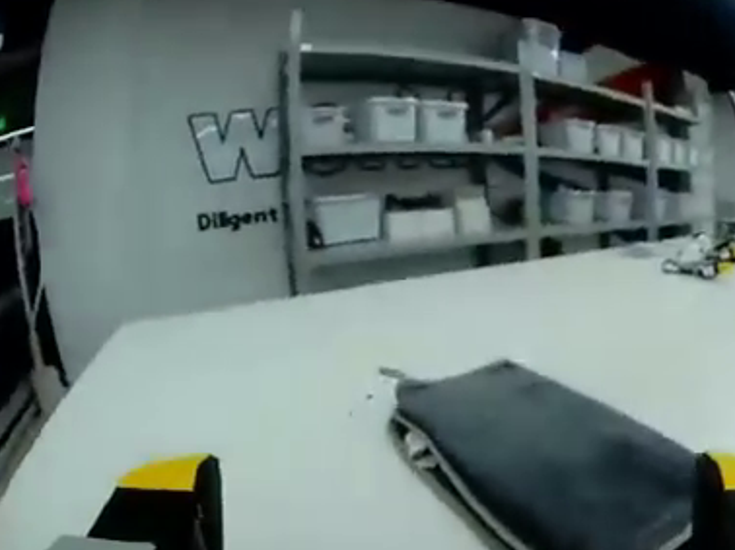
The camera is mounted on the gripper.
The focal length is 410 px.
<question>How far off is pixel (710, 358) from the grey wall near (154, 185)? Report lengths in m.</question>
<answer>2.91</answer>
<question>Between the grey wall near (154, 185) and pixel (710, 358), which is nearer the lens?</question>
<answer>pixel (710, 358)</answer>
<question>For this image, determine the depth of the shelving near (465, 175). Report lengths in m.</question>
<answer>3.30</answer>
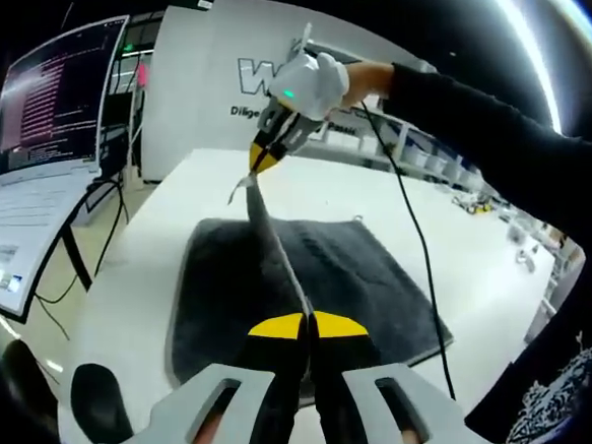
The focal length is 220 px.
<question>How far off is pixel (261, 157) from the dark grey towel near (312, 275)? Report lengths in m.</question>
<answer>0.19</answer>
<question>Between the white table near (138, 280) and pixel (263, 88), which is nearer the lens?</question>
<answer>white table near (138, 280)</answer>
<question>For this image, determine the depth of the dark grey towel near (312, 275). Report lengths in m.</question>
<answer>0.31</answer>
